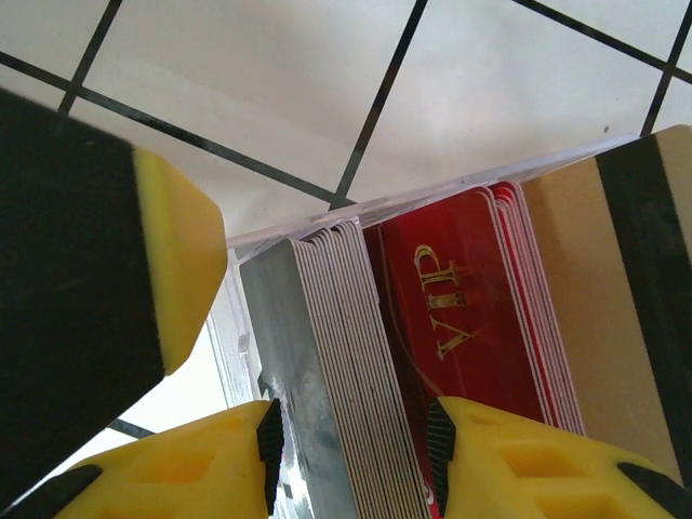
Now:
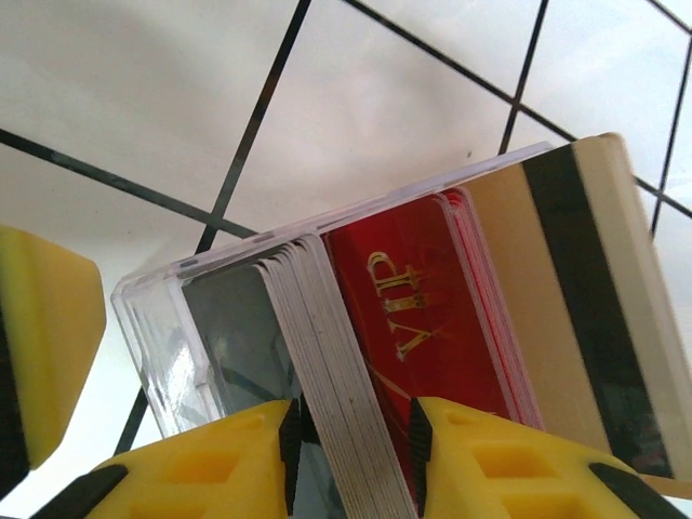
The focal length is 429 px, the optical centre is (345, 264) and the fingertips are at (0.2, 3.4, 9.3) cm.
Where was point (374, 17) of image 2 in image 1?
out of view
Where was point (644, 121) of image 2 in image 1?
out of view
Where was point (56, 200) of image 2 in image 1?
[210, 182]
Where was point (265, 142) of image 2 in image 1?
[384, 129]
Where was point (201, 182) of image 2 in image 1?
[326, 166]
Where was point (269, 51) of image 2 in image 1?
[388, 48]
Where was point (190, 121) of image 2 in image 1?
[317, 113]
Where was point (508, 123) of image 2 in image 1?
[659, 92]
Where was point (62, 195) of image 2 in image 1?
[214, 177]
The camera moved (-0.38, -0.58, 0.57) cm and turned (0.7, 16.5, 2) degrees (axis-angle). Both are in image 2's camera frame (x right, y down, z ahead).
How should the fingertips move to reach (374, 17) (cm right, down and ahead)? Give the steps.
In image 1: out of view, so can't triangulate
Estimated depth: about 16.7 cm
Right of the camera = (x - centre x) * depth / focal length = (374 - 345) * 16.7 / 429 = 1.1 cm
Down from the camera = (y - centre y) * depth / focal length = (17 - 264) * 16.7 / 429 = -9.6 cm
Offset = (right, down, depth) - fingertips = (1.1, -9.6, 16.7) - (0.2, 3.4, 9.3) = (0.9, -13.0, 7.4) cm
Would closing now pinch that exact spot? no
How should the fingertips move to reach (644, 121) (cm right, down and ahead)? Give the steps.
In image 1: out of view, so can't triangulate
Estimated depth: about 22.0 cm
Right of the camera: about 15.6 cm
Down from the camera: about -7.4 cm
Offset = (right, down, depth) - fingertips = (15.6, -7.4, 22.0) - (0.2, 3.4, 9.3) = (15.4, -10.8, 12.7) cm
Would closing now pinch that exact spot? no
